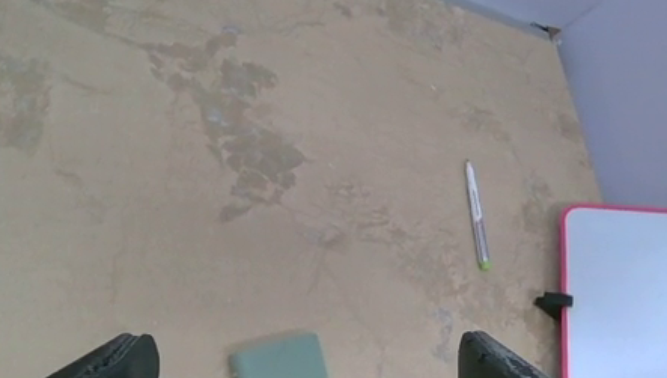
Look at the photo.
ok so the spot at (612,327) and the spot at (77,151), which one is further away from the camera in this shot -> The spot at (612,327).
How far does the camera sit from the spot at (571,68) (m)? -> Roughly 1.01 m.
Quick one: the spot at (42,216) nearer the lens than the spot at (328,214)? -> Yes.
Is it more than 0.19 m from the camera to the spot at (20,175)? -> Yes.
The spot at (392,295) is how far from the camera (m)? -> Roughly 0.60 m.
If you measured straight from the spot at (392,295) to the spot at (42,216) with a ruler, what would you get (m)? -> Roughly 0.31 m.
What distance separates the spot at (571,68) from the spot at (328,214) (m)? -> Roughly 0.59 m.
